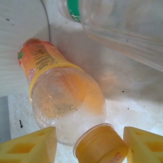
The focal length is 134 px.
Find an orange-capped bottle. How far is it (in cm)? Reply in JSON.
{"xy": [62, 98], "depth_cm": 9.6}
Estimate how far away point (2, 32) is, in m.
0.193
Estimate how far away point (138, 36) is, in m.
0.122
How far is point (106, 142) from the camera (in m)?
0.076
